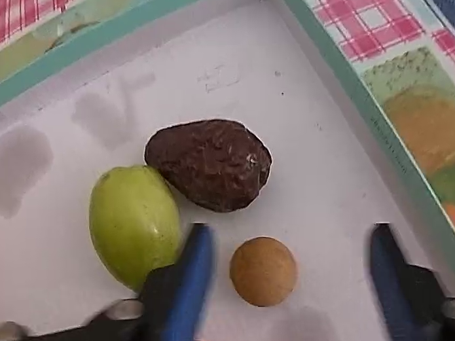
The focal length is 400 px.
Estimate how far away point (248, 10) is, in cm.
20.9
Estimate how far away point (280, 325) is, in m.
0.149
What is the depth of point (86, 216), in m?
0.170
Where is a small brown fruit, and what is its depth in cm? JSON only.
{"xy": [264, 270], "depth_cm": 13.9}
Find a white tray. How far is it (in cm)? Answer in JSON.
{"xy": [222, 8], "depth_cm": 20.5}
